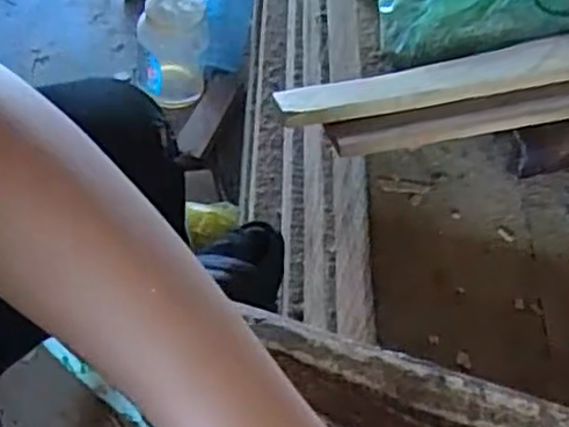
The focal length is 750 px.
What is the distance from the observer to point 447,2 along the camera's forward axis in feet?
1.735

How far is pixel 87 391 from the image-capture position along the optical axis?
0.995 meters

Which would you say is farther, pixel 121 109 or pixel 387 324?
pixel 387 324

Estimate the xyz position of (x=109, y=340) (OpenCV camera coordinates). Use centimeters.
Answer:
(-6.7, 4.8, 27.5)

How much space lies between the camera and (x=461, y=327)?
0.415 m

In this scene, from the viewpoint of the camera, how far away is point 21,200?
0.265 meters

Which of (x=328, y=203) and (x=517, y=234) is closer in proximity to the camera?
(x=517, y=234)

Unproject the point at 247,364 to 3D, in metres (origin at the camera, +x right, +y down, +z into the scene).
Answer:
(-0.015, 0.059, 0.287)

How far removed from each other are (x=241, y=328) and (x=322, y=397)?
2.70 inches

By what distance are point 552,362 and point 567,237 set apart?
8.7 centimetres

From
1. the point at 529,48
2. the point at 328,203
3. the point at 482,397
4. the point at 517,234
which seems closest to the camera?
the point at 482,397

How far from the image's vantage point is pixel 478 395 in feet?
1.119

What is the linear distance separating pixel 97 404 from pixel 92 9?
919mm

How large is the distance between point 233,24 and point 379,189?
1087 mm

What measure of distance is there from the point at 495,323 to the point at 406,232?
7.1cm

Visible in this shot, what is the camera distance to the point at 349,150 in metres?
0.444

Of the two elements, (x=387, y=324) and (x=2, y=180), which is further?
(x=387, y=324)

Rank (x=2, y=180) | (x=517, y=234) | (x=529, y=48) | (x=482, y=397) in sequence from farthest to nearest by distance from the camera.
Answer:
(x=529, y=48)
(x=517, y=234)
(x=482, y=397)
(x=2, y=180)

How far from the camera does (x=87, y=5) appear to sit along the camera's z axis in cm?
156.7

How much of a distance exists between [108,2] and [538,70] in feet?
4.041

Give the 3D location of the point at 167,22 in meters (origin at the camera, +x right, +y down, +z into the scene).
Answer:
(-0.209, -0.332, 1.299)

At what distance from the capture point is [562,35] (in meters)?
0.518

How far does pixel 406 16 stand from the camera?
20.89 inches
